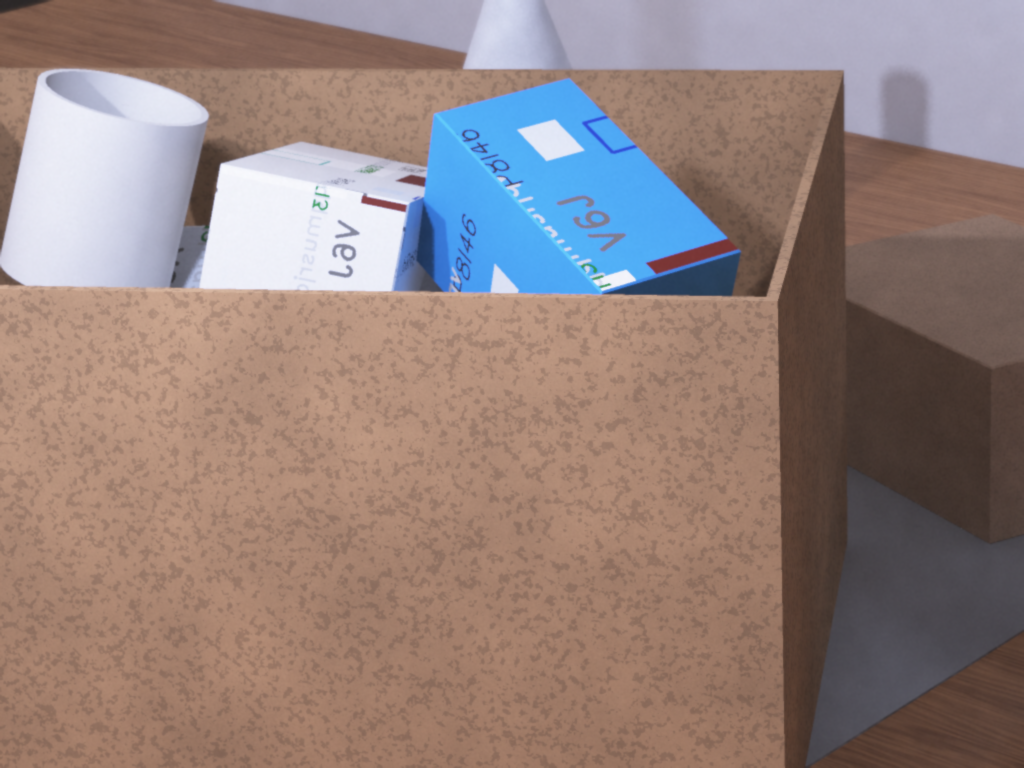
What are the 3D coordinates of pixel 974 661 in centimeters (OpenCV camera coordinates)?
(19.2, 11.5, 131.9)

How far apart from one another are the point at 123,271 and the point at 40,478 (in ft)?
0.534

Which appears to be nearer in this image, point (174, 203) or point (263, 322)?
point (263, 322)

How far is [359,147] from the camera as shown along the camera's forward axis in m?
1.408

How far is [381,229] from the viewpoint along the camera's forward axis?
1248 millimetres

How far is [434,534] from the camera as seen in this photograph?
1140 mm

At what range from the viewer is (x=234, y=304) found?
1122mm

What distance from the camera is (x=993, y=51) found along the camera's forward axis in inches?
77.03

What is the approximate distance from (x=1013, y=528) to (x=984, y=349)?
0.272 ft

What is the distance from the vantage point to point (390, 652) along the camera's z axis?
3.807 feet

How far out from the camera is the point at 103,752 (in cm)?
119.7

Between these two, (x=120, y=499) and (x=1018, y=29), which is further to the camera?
(x=1018, y=29)

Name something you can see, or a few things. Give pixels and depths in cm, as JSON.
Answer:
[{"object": "box", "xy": [941, 370], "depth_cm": 143.4}]

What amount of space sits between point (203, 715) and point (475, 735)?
103 mm

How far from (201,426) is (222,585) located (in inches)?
2.46

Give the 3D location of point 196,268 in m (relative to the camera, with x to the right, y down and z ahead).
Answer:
(-0.135, -0.049, 1.355)

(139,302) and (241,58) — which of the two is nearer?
(139,302)

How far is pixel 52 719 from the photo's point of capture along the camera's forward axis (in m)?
1.195
